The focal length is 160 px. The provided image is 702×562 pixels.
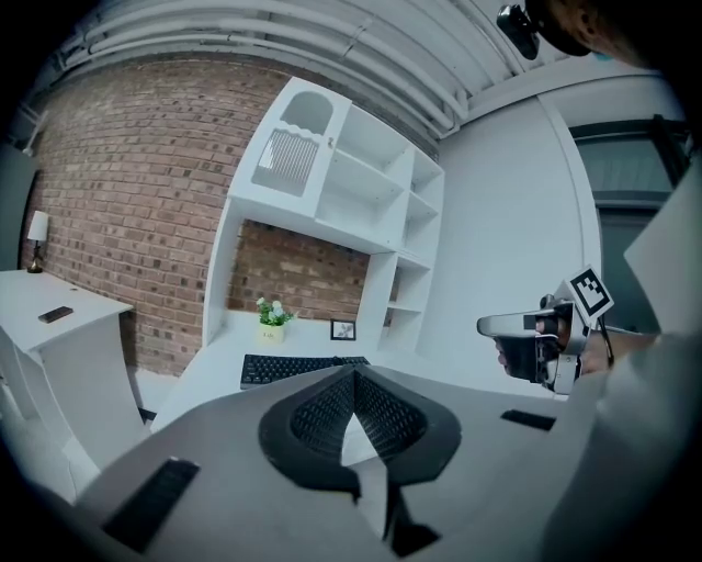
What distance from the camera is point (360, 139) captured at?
78.7cm

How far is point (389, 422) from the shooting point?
6.9 centimetres

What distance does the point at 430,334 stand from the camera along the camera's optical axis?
1203mm

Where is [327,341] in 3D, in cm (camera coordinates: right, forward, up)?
(-12.2, 80.9, -30.7)

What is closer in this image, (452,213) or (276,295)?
(276,295)

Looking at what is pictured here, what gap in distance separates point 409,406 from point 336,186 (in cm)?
97.3

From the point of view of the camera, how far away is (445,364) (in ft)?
3.407

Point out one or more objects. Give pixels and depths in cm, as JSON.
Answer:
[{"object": "keyboard", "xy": [298, 368], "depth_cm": 45.6}]

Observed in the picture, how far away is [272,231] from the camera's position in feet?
2.560

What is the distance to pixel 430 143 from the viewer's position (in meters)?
1.256

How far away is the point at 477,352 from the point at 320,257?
1.158 meters

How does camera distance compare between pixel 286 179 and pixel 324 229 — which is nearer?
pixel 286 179

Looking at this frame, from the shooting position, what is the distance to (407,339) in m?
0.928

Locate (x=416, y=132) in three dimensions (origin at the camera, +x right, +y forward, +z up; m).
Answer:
(0.603, 1.168, 1.390)

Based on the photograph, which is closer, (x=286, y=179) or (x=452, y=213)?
(x=286, y=179)

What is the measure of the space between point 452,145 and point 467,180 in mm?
501

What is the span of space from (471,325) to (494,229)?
669mm

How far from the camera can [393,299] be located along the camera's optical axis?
3.682 feet
